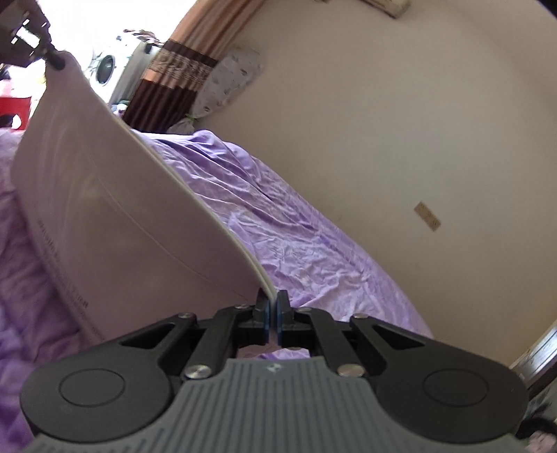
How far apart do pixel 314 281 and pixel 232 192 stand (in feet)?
1.428

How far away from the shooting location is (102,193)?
144mm

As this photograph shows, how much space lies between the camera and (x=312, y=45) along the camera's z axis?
5.786 ft

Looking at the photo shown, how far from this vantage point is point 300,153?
2.043m

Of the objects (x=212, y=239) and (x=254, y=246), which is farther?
(x=254, y=246)

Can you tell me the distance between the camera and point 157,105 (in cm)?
161.5

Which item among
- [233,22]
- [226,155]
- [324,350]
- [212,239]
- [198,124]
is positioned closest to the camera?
[324,350]

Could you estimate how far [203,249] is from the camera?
14.2 cm

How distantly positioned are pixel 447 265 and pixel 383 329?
225.4cm

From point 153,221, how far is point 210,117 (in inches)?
92.46

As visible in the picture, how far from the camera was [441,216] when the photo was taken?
1782mm

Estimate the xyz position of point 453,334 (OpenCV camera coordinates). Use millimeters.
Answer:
(1676, 945, 1907)

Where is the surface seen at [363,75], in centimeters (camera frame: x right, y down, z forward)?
(70.4, -126.5, 172.3)

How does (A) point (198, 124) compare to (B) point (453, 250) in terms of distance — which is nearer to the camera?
(B) point (453, 250)

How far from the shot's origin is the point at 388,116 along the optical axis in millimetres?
1753

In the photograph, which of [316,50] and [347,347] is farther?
[316,50]

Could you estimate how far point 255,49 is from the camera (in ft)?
6.216

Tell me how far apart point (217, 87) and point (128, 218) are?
219.0cm

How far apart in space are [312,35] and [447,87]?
1204 millimetres

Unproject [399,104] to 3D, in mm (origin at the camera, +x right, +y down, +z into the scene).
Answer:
(970, -1016, 1696)

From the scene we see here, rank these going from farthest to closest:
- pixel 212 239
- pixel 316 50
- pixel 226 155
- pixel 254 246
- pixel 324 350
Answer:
1. pixel 316 50
2. pixel 226 155
3. pixel 254 246
4. pixel 212 239
5. pixel 324 350

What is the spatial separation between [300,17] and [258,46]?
469 mm

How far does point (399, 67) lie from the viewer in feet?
5.276
